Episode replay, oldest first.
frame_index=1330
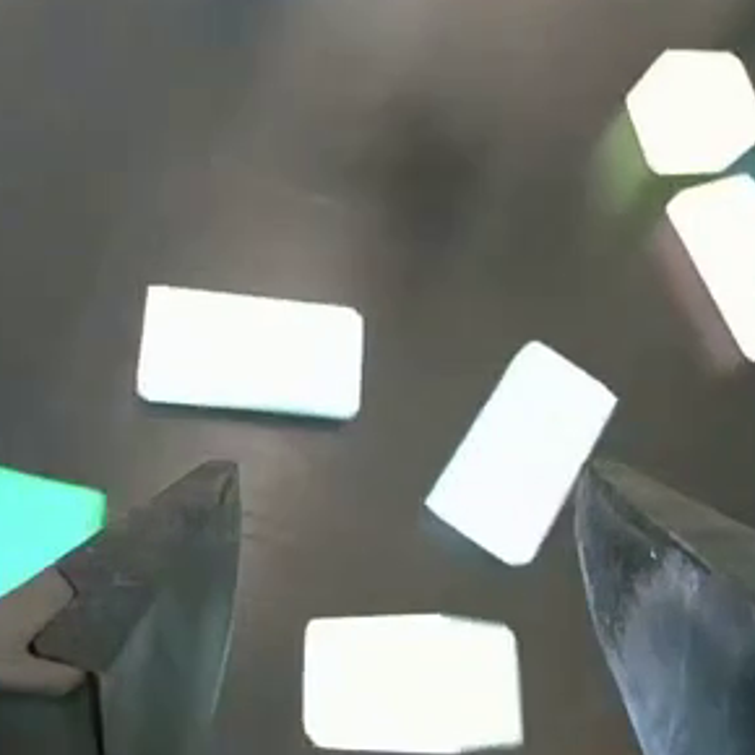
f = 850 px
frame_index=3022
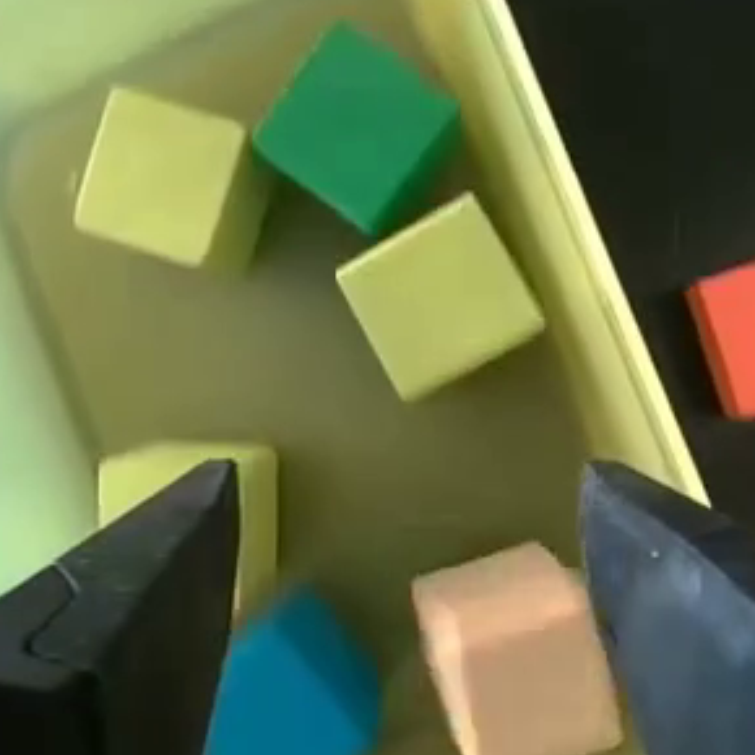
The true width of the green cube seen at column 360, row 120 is 0.032 meters.
